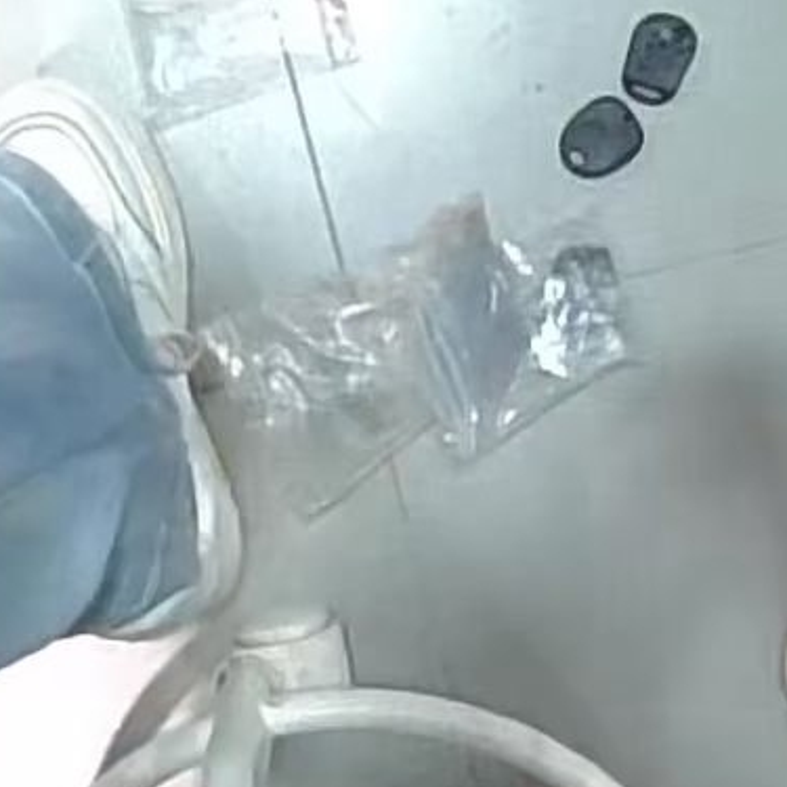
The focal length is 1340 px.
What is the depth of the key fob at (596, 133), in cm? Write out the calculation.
Edges: (601, 95), (601, 180)
Actual size ≈ 3.9 cm
Apparent size = 180 − 95 = 85 px
Depth = focal length × actual size ÷ apparent size = 1340 × 3.9 ÷ 85 = 61.5 cm
